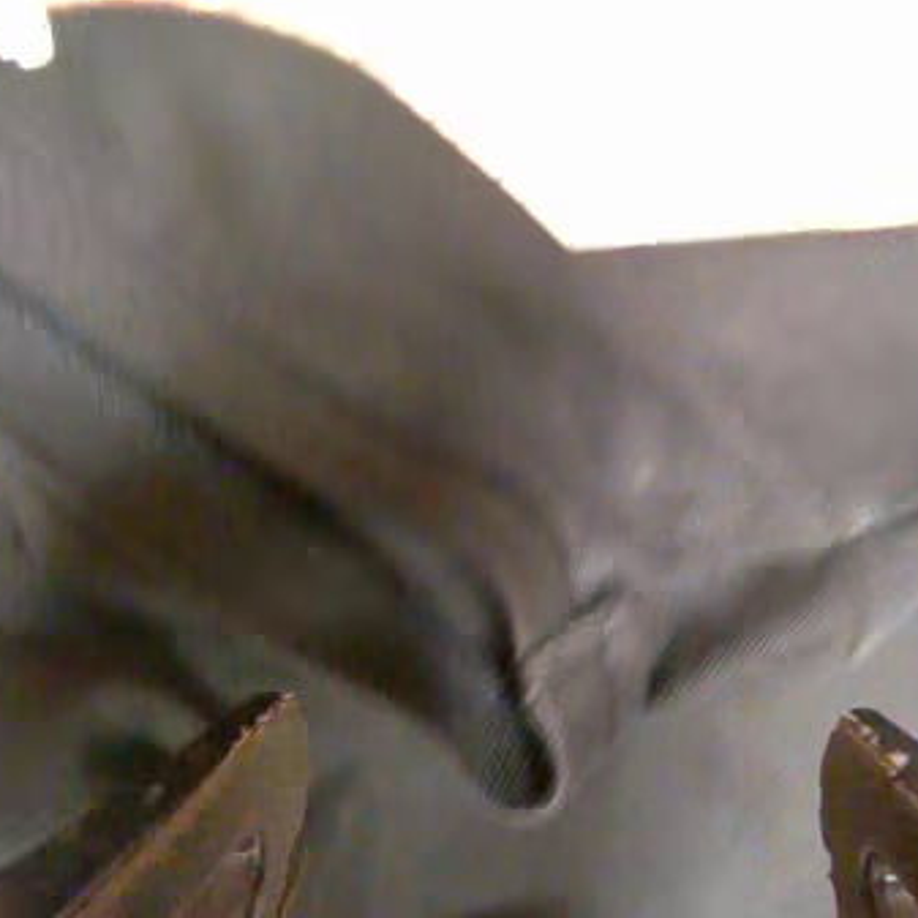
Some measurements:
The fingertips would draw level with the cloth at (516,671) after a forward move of 0.049 meters.
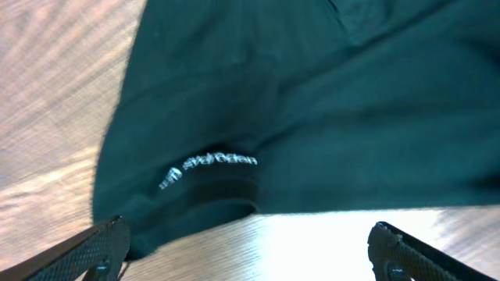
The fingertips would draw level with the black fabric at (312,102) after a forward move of 0.126 meters.
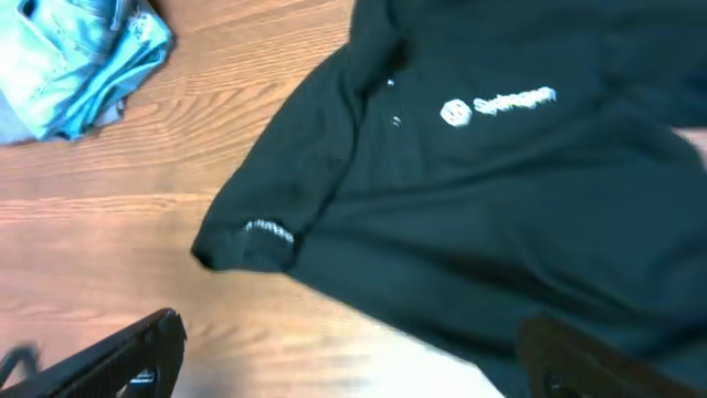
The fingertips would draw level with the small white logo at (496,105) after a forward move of 0.265 meters.
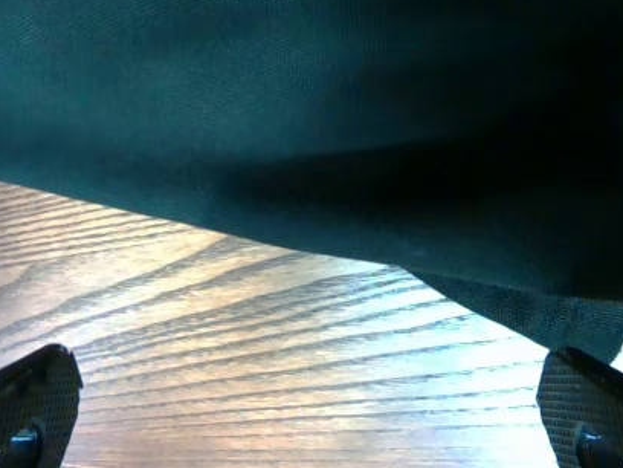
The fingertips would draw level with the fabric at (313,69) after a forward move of 0.058 meters.
